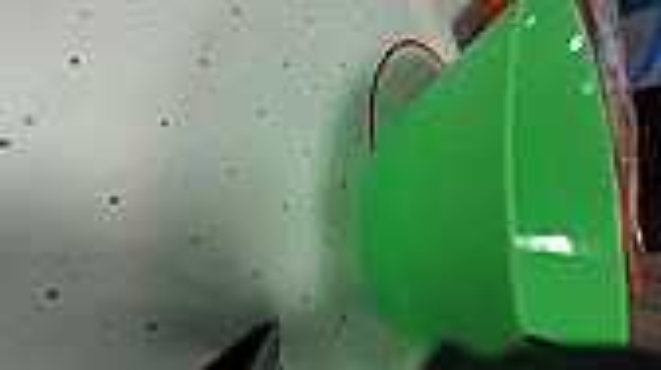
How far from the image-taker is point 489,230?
0.090 meters

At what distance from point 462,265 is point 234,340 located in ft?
0.251

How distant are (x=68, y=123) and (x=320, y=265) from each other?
9.7 centimetres

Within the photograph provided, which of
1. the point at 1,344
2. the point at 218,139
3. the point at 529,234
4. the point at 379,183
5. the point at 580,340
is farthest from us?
the point at 529,234

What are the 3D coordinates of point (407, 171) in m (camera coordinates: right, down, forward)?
(0.027, -0.005, 0.124)

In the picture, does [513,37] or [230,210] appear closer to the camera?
[513,37]

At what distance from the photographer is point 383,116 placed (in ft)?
0.617

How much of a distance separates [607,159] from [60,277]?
10.69 inches

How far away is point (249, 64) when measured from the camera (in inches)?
5.14

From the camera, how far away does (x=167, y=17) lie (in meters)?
0.110

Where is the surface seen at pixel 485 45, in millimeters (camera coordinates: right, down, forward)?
(48, -43, 110)

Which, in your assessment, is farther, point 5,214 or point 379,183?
point 379,183

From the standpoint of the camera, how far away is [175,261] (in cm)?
10.6

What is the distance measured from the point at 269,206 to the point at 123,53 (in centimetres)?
6.6

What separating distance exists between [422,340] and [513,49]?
0.100 meters

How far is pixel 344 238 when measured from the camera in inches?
6.24

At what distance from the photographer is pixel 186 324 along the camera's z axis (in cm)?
10.7

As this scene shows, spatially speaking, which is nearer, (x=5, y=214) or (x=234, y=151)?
(x=5, y=214)

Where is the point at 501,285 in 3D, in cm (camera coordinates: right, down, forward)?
(4.2, 2.5, 8.8)

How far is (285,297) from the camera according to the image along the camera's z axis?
0.133 m

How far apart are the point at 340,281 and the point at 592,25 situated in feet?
0.816

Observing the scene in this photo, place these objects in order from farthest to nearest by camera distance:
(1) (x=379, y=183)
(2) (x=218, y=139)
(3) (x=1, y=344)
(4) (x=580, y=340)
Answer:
(4) (x=580, y=340) → (1) (x=379, y=183) → (2) (x=218, y=139) → (3) (x=1, y=344)

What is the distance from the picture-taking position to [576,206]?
22.5 cm
